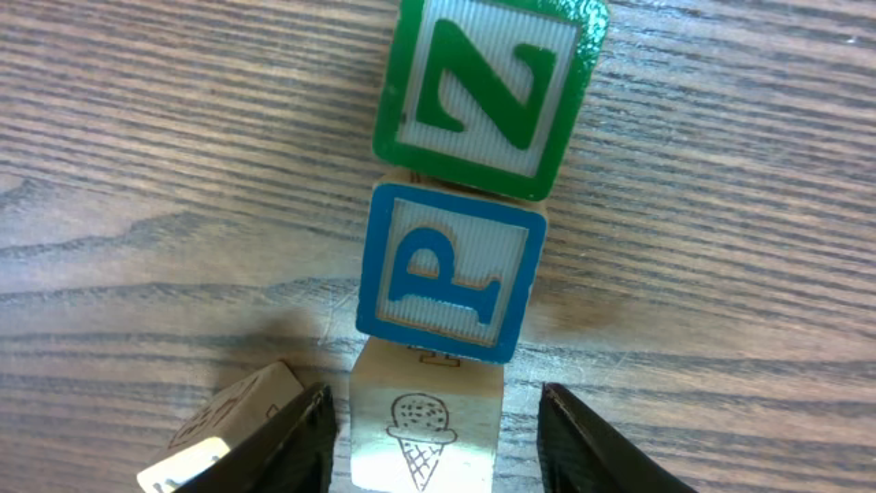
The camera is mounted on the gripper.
1. Please report the distance between the lens and the whitish block at (424, 392). Measure in centimeters. Return JSON.
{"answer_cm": 8.8}
2. Kindly provide the distance between the blue-lettered block at (455, 240) and the whitish block at (424, 392). Measure in centimeters. Return JSON.
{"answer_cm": 3.3}
3. Width of the blue-lettered block at (455, 240) please. Measure in centimeters. Return JSON.
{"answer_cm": 2.9}
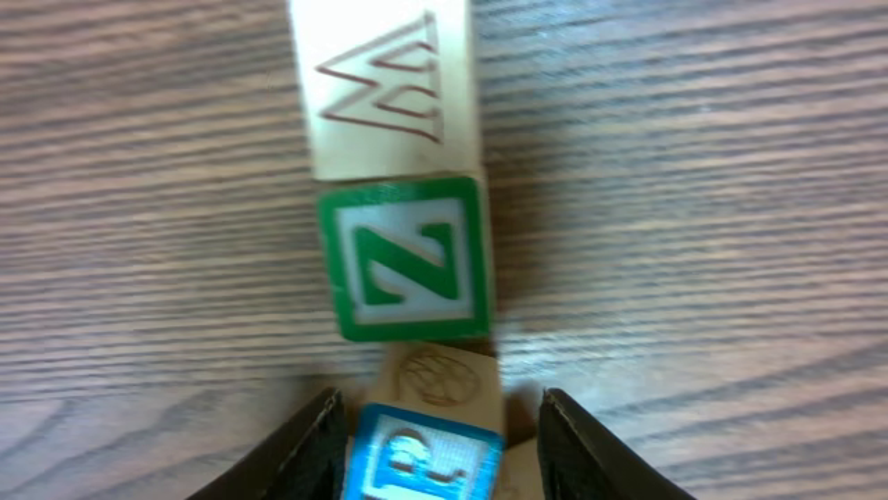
4. Please report the distance between the lens and the whitish block at (383, 49). Measure in centimeters. Return JSON.
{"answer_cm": 7.3}
5. Kindly provide the distance between the green-faced cube at (403, 228) and the whitish block at (383, 49). Measure in centimeters. Return JSON.
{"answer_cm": 3.0}
6. Width of the green-faced cube at (403, 228) please. Measure in centimeters. Return JSON.
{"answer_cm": 3.0}
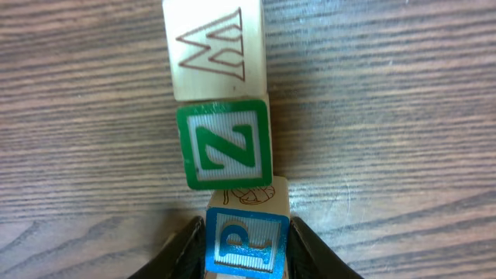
7. Please report the distance between the lens and the green-faced cube at (225, 128). Measure in centimeters. Return JSON.
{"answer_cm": 8.2}
8. Kindly provide the distance between the whitish block at (214, 27) and the green-faced cube at (225, 128). Measure in centimeters. Return JSON.
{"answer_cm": 3.1}
